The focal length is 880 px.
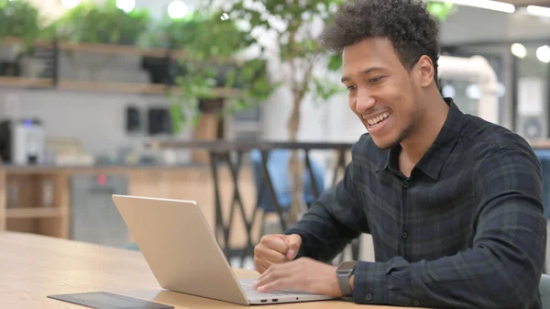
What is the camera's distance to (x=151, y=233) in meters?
1.54

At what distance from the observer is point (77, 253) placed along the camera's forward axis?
2148mm

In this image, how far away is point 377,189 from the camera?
185 cm

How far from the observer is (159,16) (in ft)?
28.7

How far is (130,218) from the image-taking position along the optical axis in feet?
5.21

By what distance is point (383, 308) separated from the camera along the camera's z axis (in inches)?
55.5

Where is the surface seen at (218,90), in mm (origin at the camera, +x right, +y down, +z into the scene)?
(-545, -620, 8555)

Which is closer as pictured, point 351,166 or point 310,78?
point 351,166

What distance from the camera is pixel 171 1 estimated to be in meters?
8.77

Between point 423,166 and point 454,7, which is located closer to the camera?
point 423,166

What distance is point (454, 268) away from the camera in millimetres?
1414

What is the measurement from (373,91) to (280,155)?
5859 mm

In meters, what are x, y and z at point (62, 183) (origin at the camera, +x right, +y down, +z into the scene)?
(-1.72, 0.24, 7.18)

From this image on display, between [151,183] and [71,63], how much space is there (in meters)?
1.34

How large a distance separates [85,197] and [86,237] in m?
0.33

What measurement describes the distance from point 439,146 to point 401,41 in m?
0.21

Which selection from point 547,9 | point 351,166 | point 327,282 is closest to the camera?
point 327,282

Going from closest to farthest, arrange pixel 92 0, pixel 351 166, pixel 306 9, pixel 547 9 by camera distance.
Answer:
1. pixel 351 166
2. pixel 547 9
3. pixel 306 9
4. pixel 92 0

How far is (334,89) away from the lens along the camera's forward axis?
5.20 m

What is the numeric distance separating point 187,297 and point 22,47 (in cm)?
638

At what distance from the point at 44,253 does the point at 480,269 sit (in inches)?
45.6

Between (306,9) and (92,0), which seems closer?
(306,9)

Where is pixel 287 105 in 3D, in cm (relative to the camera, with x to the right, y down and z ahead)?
(13, -51, 923)
